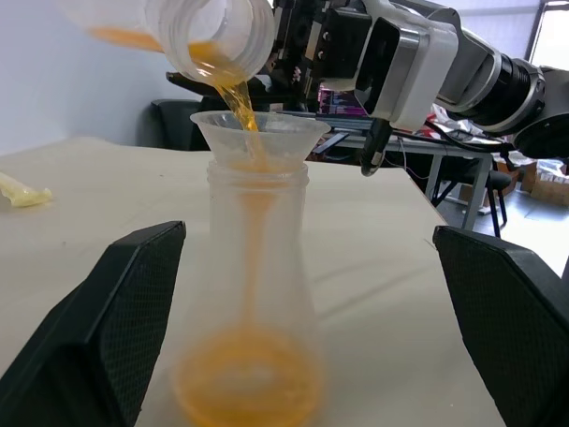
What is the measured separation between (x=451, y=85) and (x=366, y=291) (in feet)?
0.565

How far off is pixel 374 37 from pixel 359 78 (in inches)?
0.78

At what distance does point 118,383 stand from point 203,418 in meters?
0.132

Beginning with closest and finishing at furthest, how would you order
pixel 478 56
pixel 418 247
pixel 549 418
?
pixel 549 418 → pixel 478 56 → pixel 418 247

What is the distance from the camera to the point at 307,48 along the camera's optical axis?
0.197 m

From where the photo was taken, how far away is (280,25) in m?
0.215

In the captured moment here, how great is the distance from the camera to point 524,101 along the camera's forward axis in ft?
0.924

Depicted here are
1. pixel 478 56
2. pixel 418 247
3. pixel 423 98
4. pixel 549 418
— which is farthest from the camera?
pixel 418 247

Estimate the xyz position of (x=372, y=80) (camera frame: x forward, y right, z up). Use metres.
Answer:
(0.179, 0.043, 0.065)

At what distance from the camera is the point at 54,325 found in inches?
2.26

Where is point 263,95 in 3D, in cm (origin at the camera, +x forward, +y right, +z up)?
(20.2, -1.2, 6.5)

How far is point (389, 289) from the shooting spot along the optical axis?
1.012 feet

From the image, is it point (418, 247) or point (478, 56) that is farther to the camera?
point (418, 247)

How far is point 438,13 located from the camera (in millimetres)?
224

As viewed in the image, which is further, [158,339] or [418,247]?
[418,247]

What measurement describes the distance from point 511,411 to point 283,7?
0.215 m

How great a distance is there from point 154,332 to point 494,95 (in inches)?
11.60

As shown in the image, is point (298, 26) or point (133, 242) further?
point (298, 26)

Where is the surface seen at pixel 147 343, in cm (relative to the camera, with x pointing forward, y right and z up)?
(7.3, -2.7, -2.6)

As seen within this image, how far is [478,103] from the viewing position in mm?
279

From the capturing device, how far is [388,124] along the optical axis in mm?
194

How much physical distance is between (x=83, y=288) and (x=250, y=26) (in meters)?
0.151

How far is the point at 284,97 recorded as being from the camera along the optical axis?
205 millimetres
